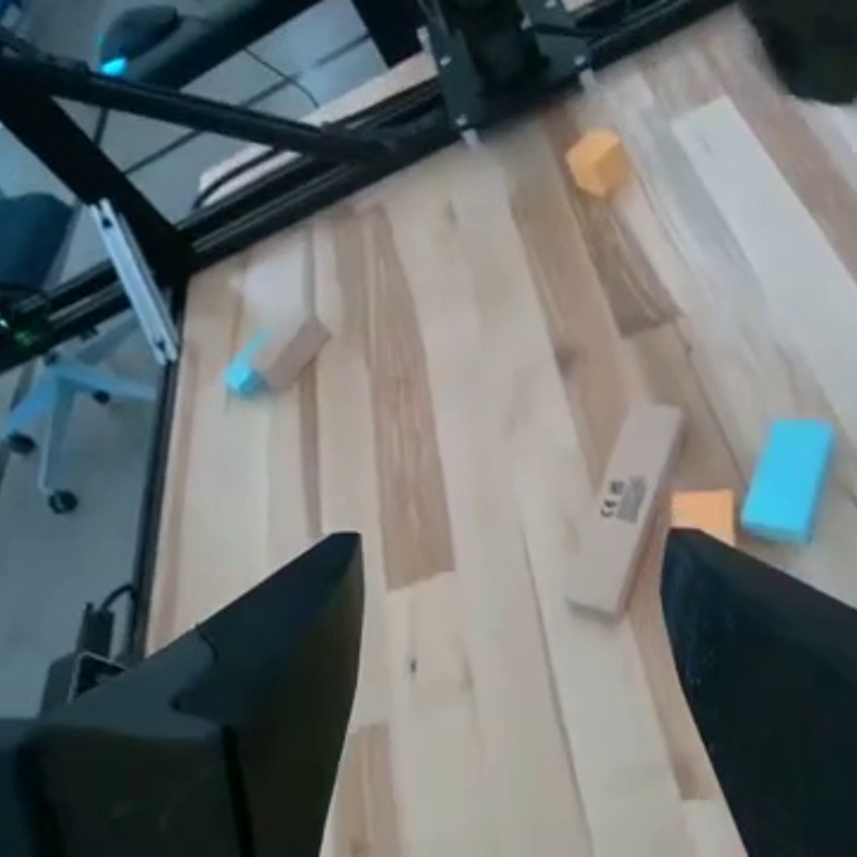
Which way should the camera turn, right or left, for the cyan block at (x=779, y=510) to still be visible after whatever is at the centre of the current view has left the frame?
Right.
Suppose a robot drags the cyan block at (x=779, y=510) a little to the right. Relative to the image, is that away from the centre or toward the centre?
Away from the centre.
